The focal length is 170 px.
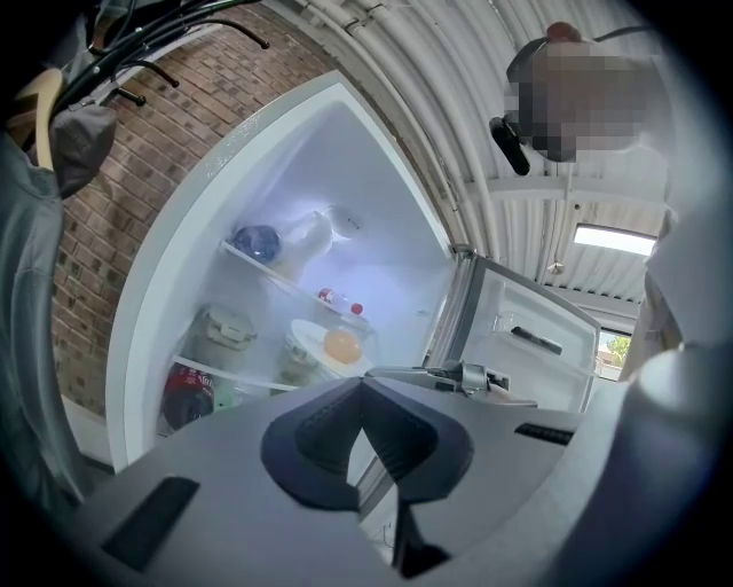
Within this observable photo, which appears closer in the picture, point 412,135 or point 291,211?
point 291,211

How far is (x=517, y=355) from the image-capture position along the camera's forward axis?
0.923 feet

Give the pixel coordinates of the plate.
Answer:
[308, 341]

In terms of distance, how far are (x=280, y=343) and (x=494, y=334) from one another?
0.628 m

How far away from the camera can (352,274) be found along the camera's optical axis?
0.659m

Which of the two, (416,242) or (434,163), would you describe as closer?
(416,242)

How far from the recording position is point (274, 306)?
54.5 centimetres

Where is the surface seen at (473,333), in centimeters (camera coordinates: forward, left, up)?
(32.3, -22.8, -8.3)

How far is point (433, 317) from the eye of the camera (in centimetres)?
39.0

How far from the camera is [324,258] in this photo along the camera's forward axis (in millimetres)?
651

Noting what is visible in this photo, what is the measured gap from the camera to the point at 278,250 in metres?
0.300

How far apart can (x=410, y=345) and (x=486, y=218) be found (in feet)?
5.488

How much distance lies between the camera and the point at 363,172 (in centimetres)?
25.9

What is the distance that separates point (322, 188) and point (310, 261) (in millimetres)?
190

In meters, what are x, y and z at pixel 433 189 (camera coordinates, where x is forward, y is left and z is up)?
(1.371, -0.623, 0.942)

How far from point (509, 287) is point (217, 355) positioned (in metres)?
0.705

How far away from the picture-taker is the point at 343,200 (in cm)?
34.5
